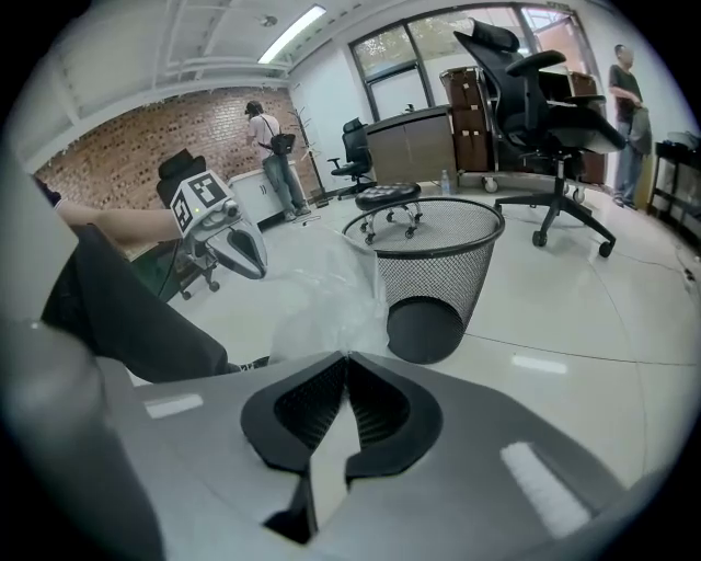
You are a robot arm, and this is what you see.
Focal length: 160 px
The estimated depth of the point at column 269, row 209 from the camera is 204.3cm.
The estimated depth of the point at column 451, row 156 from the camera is 104.6cm.
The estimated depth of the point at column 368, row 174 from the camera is 237.1cm.
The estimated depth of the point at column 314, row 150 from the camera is 249.2cm.
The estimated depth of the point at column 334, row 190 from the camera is 301.5cm.
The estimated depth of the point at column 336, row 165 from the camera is 225.0cm.
